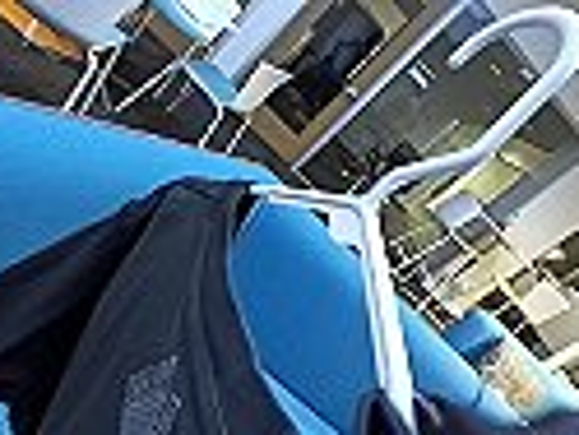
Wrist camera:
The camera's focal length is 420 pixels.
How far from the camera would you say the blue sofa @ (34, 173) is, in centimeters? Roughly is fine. 48 cm
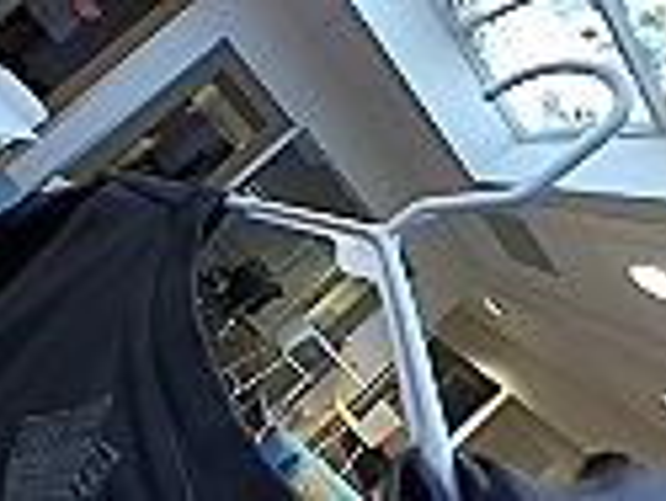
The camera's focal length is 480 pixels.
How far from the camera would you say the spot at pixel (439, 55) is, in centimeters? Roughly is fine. 335 cm
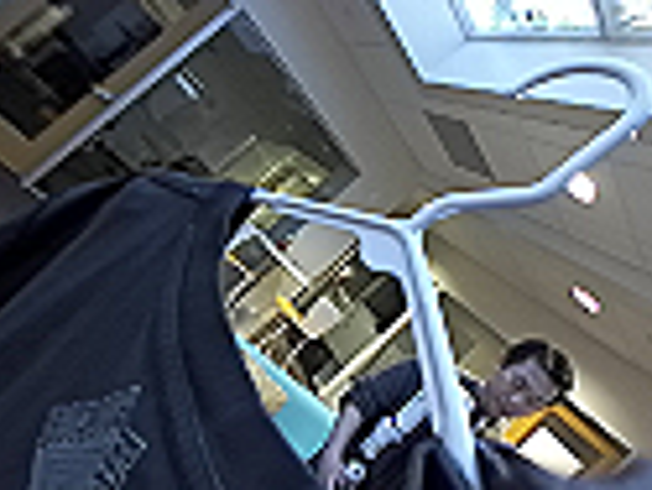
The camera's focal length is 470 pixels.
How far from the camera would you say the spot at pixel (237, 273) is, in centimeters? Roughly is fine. 350 cm
